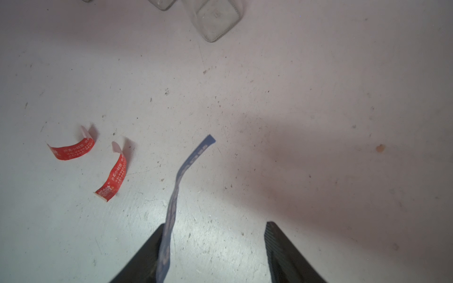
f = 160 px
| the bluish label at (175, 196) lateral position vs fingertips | 5.1 cm left. |
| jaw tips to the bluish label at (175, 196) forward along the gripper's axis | 7.4 cm. |
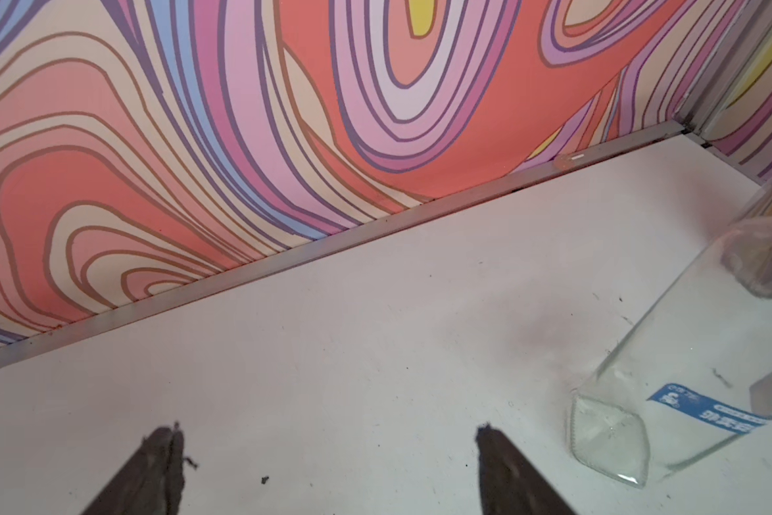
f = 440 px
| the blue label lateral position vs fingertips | 20.0 cm right. |
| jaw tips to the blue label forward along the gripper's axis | 9.3 cm. |
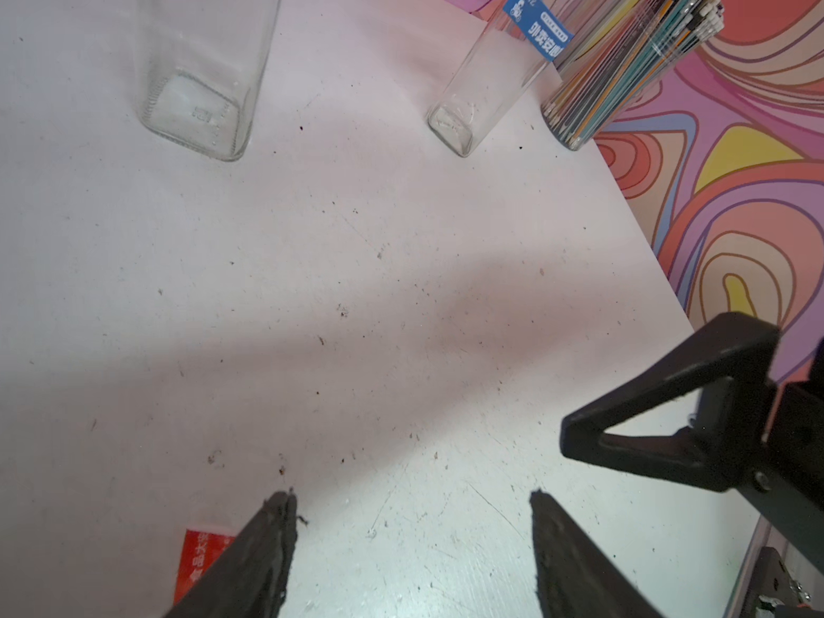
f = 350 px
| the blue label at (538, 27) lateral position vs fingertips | 9.5 cm right. |
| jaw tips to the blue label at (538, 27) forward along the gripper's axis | 25.4 cm. |
